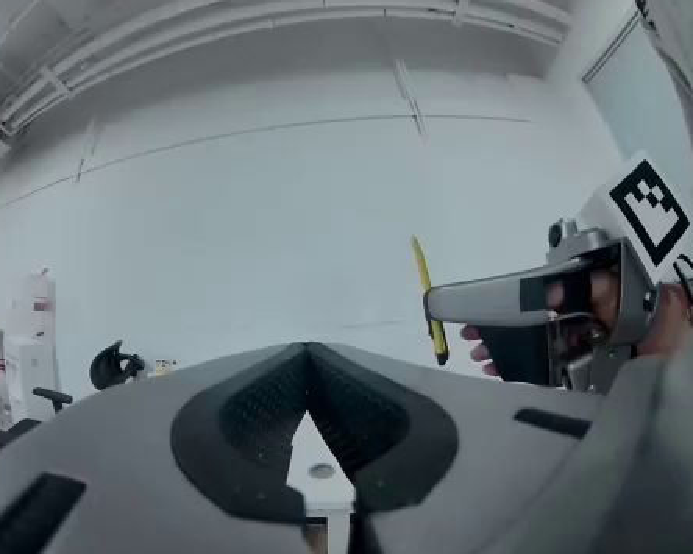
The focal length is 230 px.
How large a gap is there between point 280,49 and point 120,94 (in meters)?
1.586

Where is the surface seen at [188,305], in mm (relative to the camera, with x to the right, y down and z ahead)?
(-786, 171, 1035)

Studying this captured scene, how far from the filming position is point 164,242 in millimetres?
1050

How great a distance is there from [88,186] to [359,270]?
6.802 ft

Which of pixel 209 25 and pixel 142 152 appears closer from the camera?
pixel 209 25

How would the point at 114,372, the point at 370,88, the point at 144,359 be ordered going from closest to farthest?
the point at 114,372 < the point at 144,359 < the point at 370,88

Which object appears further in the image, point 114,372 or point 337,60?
point 337,60

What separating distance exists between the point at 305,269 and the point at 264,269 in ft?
0.639

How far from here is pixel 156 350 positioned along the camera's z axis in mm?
1008

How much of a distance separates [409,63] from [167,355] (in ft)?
7.658

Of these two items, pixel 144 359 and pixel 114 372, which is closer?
pixel 114 372

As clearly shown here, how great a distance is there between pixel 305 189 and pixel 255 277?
50.1cm

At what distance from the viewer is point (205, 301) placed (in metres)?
1.041

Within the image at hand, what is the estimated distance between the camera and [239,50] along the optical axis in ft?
3.837

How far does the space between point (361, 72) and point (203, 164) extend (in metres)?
1.177

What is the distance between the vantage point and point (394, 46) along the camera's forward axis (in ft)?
3.982

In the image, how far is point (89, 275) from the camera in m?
1.006

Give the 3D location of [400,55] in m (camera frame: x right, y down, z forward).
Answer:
(0.449, -1.500, 1.204)

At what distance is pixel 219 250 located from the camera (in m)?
1.063

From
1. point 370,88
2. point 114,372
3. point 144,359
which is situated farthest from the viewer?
point 370,88

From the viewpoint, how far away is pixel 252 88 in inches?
45.01

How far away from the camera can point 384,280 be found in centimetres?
108.5

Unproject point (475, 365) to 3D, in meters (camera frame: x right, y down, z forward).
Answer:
(0.590, 0.417, 1.042)
